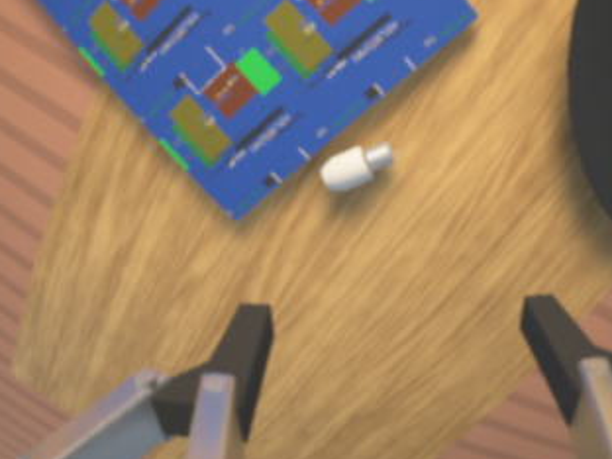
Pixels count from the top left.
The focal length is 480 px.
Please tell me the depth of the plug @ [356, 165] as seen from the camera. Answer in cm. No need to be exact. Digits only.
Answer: 23
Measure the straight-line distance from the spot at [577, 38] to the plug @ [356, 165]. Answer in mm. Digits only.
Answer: 123
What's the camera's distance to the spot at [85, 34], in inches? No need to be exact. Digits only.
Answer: 9
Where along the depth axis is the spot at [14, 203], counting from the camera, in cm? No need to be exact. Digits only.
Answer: 28
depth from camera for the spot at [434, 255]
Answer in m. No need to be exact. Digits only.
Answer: 0.26
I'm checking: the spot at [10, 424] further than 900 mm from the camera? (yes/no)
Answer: No.
